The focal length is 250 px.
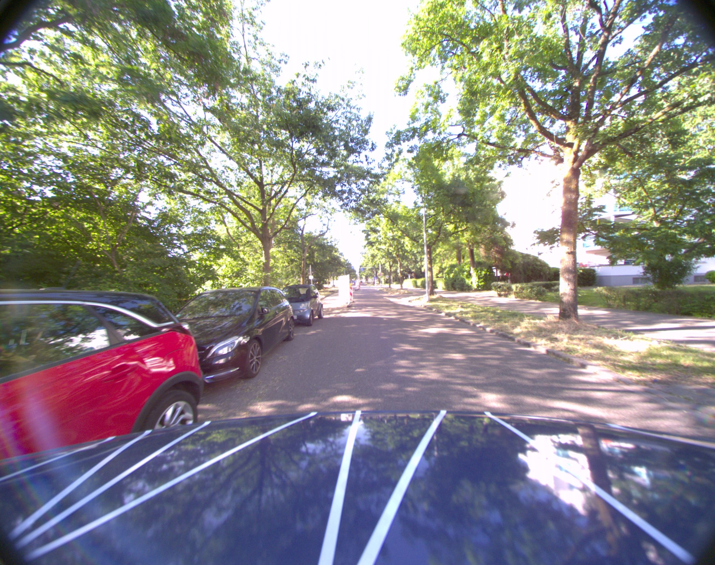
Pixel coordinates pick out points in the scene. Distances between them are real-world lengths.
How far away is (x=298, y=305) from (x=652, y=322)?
11.5m

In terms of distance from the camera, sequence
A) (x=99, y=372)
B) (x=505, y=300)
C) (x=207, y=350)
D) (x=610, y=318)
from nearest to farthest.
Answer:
(x=99, y=372), (x=207, y=350), (x=610, y=318), (x=505, y=300)

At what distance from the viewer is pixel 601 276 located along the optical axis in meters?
22.6

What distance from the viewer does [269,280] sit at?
1501cm

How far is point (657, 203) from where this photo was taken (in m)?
9.39

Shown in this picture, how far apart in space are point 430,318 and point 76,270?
40.5 feet

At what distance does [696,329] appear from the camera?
6.78m

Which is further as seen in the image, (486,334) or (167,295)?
(486,334)

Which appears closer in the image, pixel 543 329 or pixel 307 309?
pixel 543 329

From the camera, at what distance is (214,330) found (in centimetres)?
411

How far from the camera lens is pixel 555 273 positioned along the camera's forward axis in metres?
22.8

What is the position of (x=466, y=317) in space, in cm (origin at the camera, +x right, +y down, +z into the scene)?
(457, 135, 1067)

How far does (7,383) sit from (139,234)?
8844 millimetres

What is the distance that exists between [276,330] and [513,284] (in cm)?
1892

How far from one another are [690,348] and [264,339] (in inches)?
348

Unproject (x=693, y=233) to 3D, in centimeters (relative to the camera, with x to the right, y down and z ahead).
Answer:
(1187, -184, 891)

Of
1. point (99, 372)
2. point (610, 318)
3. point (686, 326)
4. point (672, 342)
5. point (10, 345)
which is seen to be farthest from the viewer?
point (610, 318)

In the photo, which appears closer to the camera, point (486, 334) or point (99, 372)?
point (99, 372)

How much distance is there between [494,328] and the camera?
8.19m

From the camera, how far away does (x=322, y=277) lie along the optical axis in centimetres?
3758

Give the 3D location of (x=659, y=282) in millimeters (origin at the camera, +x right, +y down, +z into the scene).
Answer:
(13066, -103, 10901)

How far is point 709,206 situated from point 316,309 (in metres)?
16.9

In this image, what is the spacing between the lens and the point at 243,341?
13.2 feet
